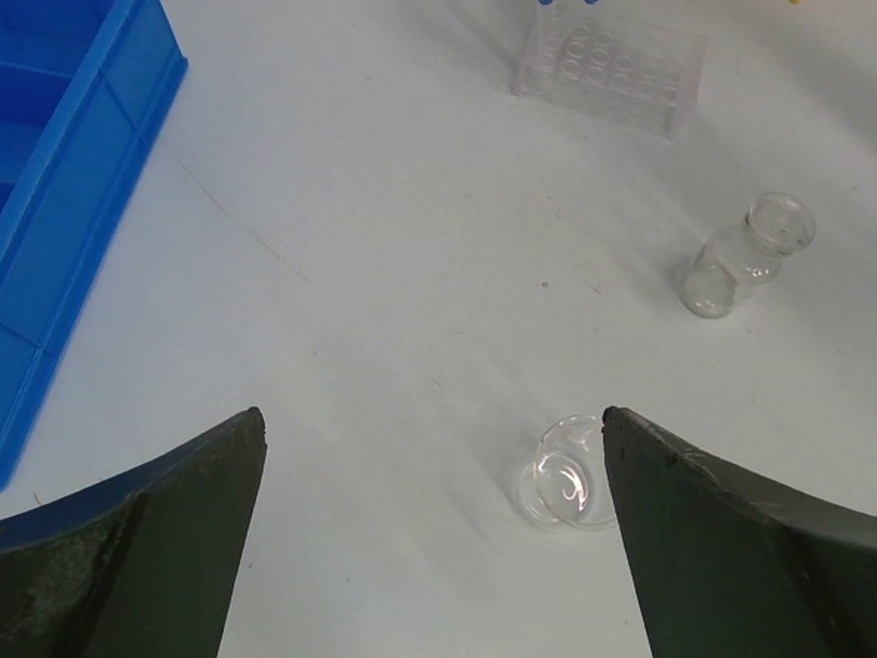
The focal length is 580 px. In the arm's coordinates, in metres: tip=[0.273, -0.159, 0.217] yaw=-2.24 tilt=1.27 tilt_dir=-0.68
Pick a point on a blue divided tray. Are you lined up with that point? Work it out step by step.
Blue divided tray: at (37, 194)
Spot straight below the gripper: (423, 523)
Error right in the picture: about -0.211 m
Error up in the picture: about 0.161 m
Picture right, in the arm's axes = (cos(yaw), sin(yaw)) = (cos(-2.24), sin(-2.24)) = (-0.620, -0.784)
Picture up, in the arm's axes = (-sin(yaw), cos(yaw)) = (0.784, -0.620)
Move = error right * picture right + error up * picture up = -0.211 * (-0.620, -0.784) + 0.161 * (0.784, -0.620) = (0.257, 0.066) m
Goal = tip + move = (0.273, -0.159) + (0.257, 0.066) = (0.530, -0.093) m
Length of the move = sqrt(0.257^2 + 0.066^2) = 0.265 m
Lined up (within 0.02 m)? 0.265 >= 0.02, so no
